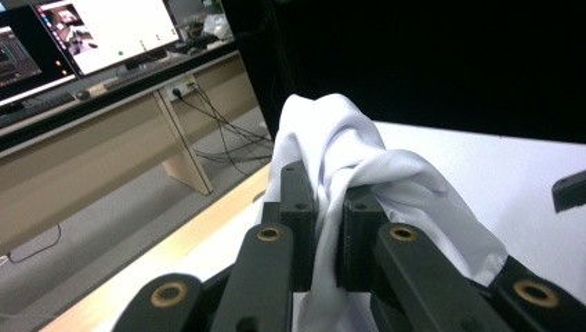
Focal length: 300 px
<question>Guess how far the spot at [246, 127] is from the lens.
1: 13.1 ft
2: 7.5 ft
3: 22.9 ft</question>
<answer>2: 7.5 ft</answer>
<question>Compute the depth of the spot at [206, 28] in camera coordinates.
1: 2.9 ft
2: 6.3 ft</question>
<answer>2: 6.3 ft</answer>
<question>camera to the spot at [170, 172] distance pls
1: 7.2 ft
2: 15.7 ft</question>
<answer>1: 7.2 ft</answer>
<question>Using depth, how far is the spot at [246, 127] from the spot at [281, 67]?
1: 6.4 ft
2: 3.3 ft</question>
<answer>2: 3.3 ft</answer>
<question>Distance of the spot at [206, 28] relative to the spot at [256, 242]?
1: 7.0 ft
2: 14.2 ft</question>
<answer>1: 7.0 ft</answer>
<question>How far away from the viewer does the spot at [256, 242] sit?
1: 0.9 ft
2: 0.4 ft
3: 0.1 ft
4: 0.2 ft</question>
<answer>4: 0.2 ft</answer>
